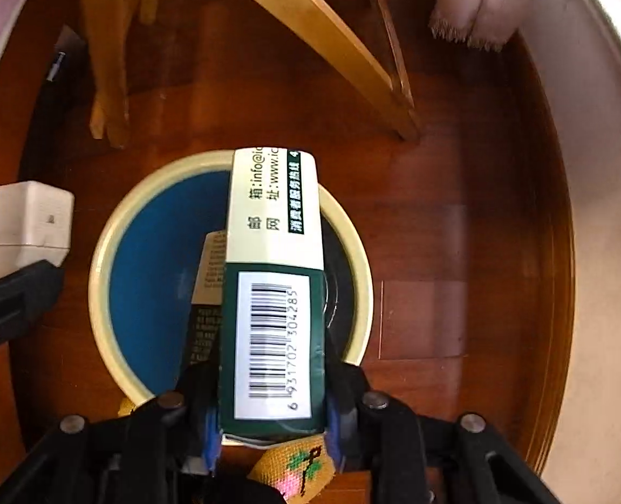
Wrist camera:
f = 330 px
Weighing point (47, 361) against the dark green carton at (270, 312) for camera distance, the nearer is the dark green carton at (270, 312).
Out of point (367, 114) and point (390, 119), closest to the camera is point (390, 119).
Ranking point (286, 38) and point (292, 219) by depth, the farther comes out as point (286, 38).
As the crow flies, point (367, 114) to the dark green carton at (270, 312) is 19.4 inches.
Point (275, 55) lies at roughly 20.6 inches from the camera.
